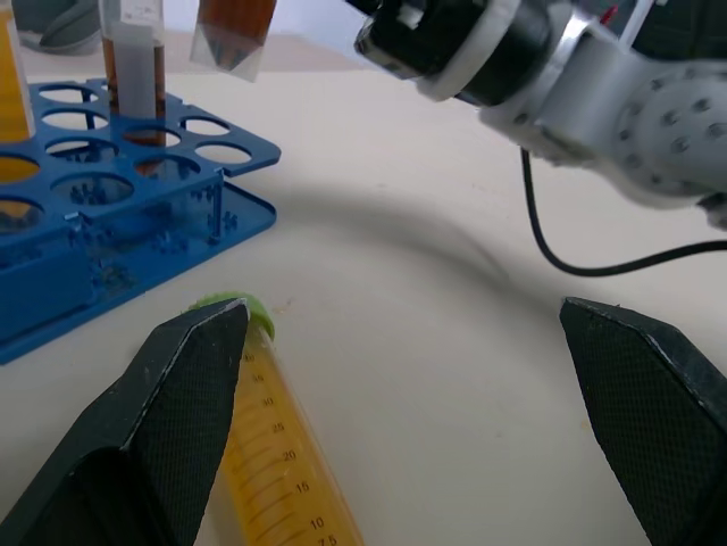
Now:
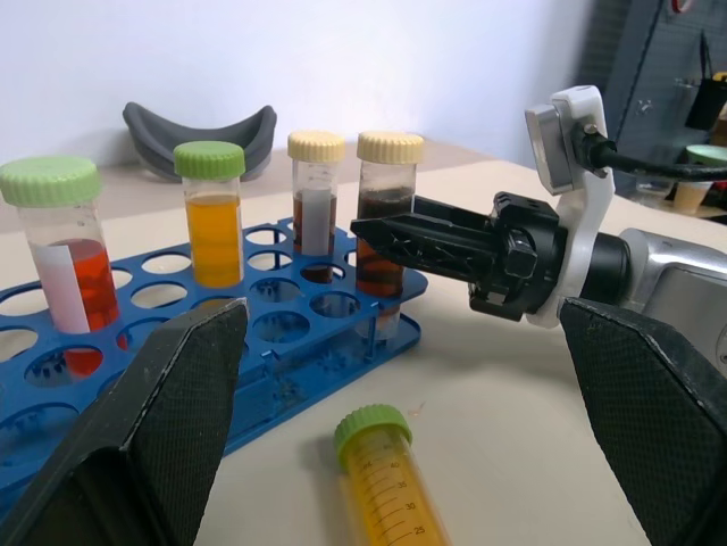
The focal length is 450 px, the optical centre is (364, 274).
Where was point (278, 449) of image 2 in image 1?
[100, 341]
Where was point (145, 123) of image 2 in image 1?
out of view
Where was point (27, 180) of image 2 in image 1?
out of view
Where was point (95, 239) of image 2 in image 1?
out of view
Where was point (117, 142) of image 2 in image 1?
out of view
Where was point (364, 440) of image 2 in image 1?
hidden
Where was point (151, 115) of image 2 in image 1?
out of view
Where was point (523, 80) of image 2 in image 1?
out of view
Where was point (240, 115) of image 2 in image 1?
out of view
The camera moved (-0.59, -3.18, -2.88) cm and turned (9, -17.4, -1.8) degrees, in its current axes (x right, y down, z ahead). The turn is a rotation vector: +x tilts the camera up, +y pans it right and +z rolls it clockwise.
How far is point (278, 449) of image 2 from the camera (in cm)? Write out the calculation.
In image 1: (100, 341)
Lens distortion: small
Without the rotation = (100, 341) rotated by (-9, 17.4, 1.8) degrees = (252, 398)
Disparity in y = 398 - 449 = -51 px
Pixels from centre = 398 - 274 = 124 px
Depth = (focal length * move down - pixels from centre * move ahead) / disparity = (450 * (-3.18) - 124 * (-2.88)) / (-51) = (-1431 - (-357.12)) / (-51) = -1073.88 / (-51) = 21.1 cm
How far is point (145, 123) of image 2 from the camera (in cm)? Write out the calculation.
In image 1: out of view, so can't triangulate
Estimated depth ≈ 54.3 cm
